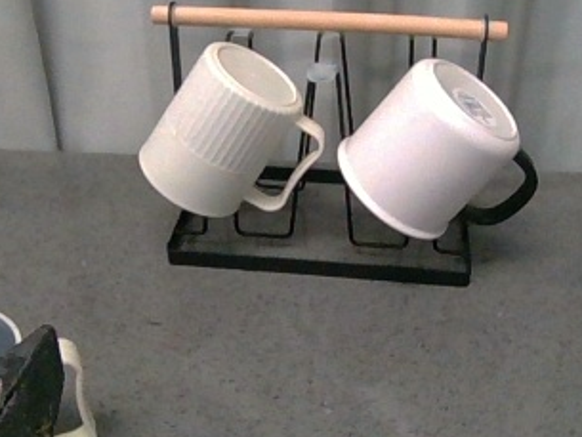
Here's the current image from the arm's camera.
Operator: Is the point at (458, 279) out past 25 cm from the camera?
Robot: Yes.
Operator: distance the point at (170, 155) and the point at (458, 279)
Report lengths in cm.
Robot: Best guess: 22.3 cm.
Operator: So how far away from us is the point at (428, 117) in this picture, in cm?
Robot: Its depth is about 46.3 cm.
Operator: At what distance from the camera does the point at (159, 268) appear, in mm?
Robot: Roughly 571 mm.
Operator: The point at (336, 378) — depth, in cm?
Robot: The point at (336, 378) sits about 47.8 cm away.
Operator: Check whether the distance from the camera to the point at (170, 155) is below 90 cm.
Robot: Yes.
